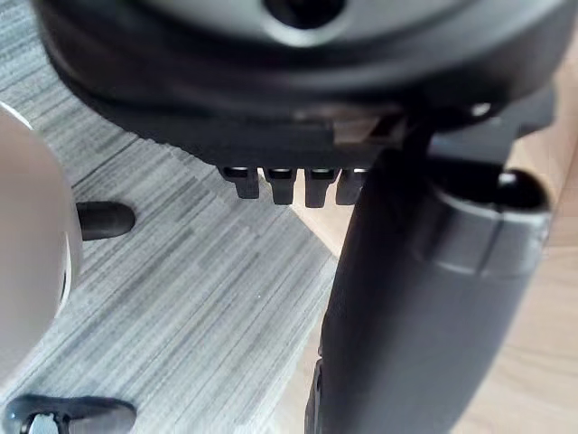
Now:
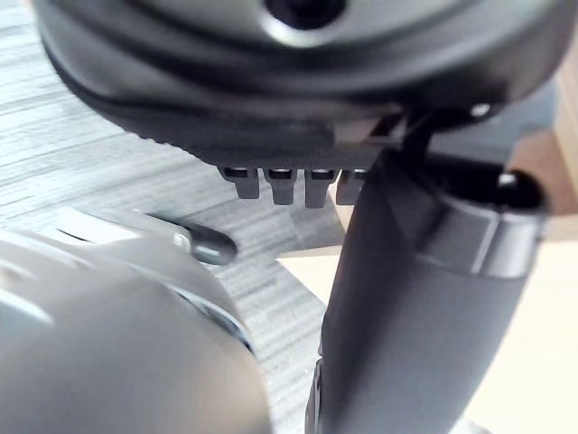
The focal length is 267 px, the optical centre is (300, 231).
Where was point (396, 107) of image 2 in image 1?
on the gripper
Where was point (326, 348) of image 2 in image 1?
on the gripper
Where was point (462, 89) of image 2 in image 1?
on the gripper
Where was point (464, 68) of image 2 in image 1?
on the gripper
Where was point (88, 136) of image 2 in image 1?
out of view
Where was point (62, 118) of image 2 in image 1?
out of view
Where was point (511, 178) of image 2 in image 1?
on the gripper
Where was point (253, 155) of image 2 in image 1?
on the gripper
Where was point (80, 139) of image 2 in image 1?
out of view
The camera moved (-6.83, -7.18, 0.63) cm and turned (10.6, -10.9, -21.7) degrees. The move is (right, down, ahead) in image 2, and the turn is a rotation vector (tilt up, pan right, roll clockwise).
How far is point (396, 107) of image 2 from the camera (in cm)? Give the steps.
In image 1: it moves with the camera, so can't triangulate
Depth ≈ 4.6 cm
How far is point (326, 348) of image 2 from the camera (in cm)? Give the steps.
In image 1: it moves with the camera, so can't triangulate
Depth ≈ 7.0 cm
